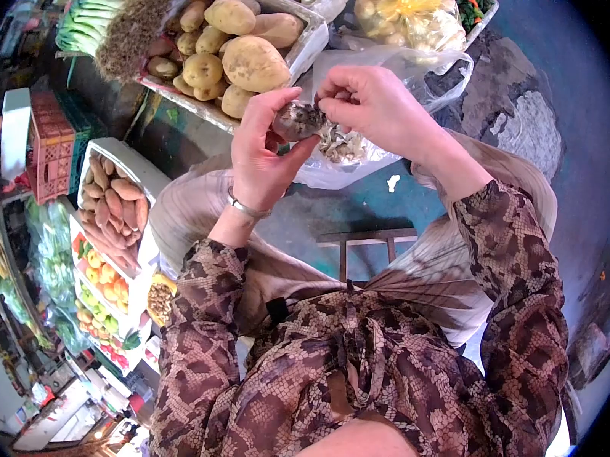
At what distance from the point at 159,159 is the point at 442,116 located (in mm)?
1037

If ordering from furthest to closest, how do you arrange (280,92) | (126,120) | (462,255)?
(126,120)
(462,255)
(280,92)

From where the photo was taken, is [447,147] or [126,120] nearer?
[447,147]

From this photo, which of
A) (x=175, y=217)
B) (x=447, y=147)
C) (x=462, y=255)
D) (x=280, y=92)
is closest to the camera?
(x=447, y=147)

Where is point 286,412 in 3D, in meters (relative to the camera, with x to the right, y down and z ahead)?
(-0.014, 0.165, 0.162)

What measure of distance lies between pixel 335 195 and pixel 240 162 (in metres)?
0.510

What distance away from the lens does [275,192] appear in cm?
24.5

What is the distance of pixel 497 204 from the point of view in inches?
6.29

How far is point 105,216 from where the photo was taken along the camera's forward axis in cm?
51.4

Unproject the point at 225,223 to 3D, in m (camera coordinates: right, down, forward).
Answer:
(-0.092, -0.006, 0.262)

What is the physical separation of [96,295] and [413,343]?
1.280 m

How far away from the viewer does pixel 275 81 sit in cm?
33.4

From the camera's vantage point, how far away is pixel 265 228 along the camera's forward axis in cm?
79.0

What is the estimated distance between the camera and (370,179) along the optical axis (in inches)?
26.31

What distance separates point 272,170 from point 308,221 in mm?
517

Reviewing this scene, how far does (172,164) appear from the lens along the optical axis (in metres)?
0.812

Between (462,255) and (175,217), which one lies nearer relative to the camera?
(462,255)

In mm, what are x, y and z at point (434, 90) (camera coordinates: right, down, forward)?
(388, -405, 526)

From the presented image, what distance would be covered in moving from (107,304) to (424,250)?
1264 millimetres

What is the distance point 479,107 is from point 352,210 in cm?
54.7

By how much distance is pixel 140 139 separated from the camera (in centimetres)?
81.8

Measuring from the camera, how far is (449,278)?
11.09 inches

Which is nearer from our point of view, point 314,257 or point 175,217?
point 175,217
